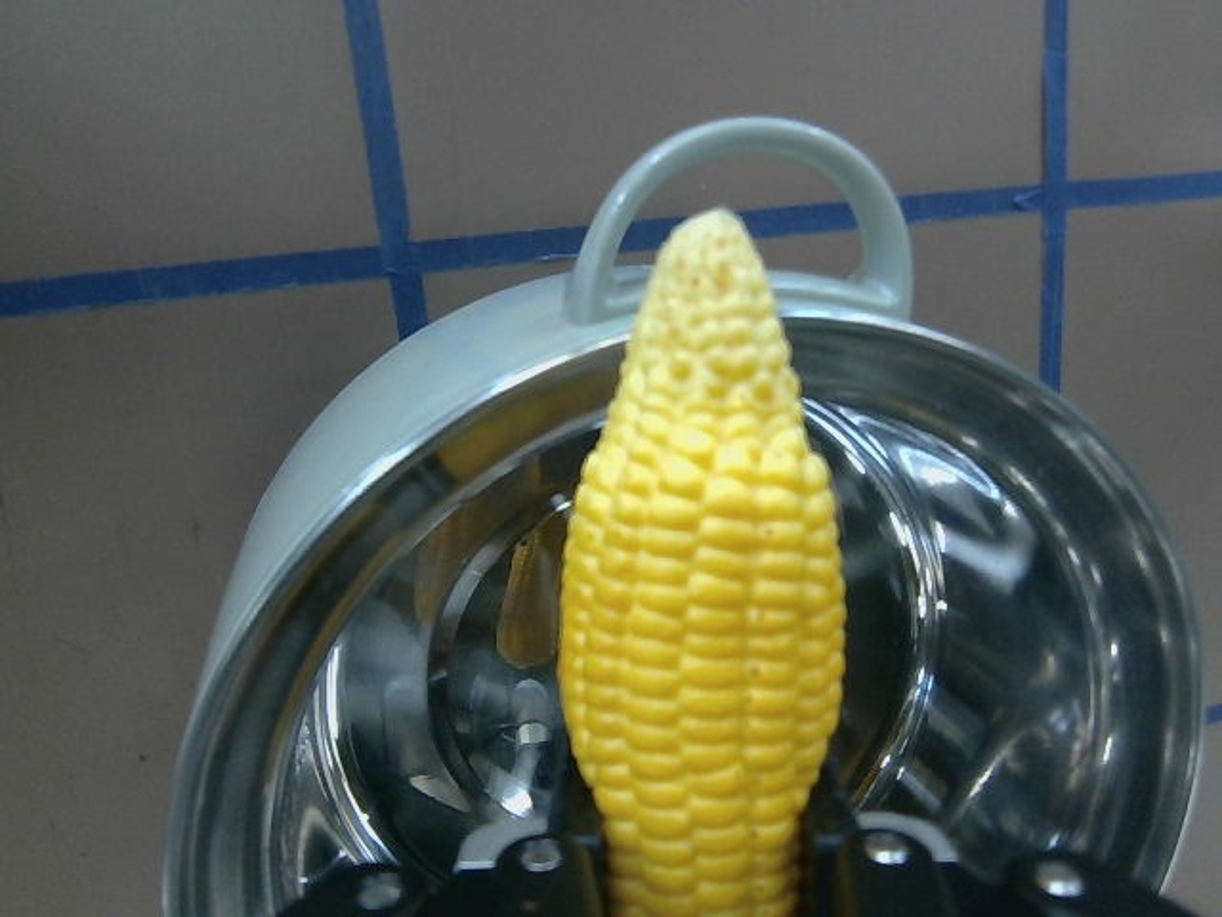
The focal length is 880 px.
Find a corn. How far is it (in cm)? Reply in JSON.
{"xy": [701, 587], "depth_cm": 12.1}
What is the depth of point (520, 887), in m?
0.11
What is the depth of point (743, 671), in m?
0.12
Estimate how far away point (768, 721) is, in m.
0.12
